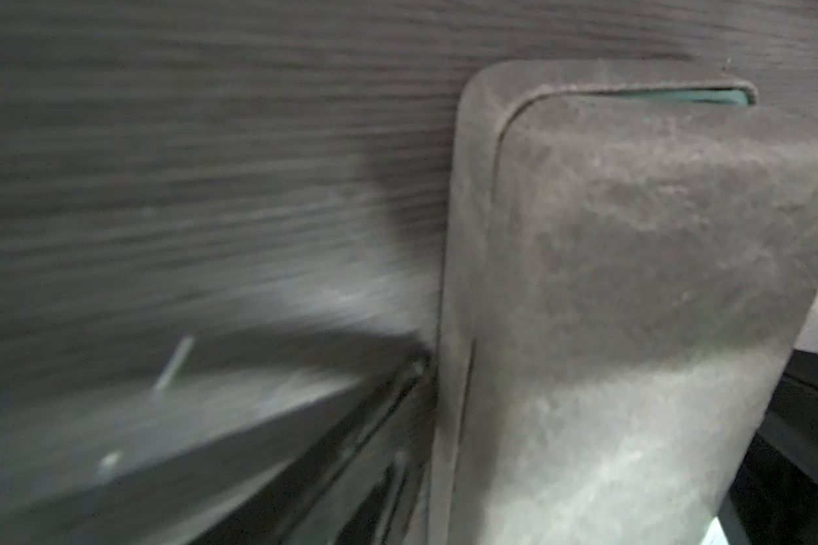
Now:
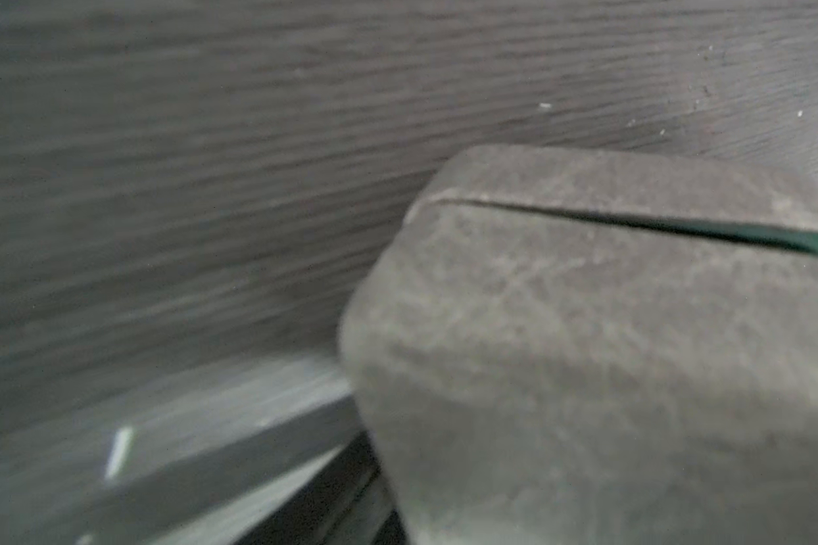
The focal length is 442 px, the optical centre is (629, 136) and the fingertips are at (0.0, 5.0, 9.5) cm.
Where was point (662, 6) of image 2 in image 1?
[701, 17]
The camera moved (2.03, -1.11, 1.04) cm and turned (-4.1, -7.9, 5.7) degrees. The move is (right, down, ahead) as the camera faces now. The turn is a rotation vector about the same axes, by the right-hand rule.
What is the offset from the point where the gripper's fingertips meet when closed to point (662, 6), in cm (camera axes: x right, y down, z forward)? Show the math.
In image 1: (701, 17)
Lens distortion: small
Without the rotation = (701, 17) rotated by (4.1, 7.9, -5.7) degrees = (753, -32)
Parallax in x = 753 - 662 = 91 px
Pixels from centre = 753 - 629 = 124 px
Depth = (focal length * move right - pixels from centre * move ahead) / parallax = (442 * 2.03 - 124 * 1.04) / 91 = (897.26 - 128.96) / 91 = 768.3 / 91 = 8.4 cm
Right of the camera ~ 0.6 cm
Down from the camera ~ -2.3 cm
From the fingertips = (right, down, depth) - fingertips = (0.6, -2.3, 8.4) - (0.0, 5.0, 9.5) = (0.6, -7.3, -1.1) cm
Between the fingers? no
